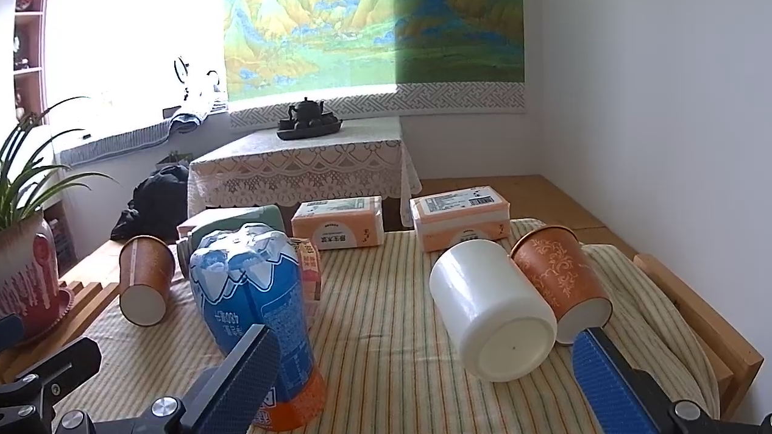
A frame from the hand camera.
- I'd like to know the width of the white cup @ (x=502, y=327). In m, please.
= 0.066
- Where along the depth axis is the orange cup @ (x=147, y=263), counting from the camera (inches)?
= 12.3
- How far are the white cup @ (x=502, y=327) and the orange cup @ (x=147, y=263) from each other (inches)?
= 13.8
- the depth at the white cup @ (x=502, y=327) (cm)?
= 23.0
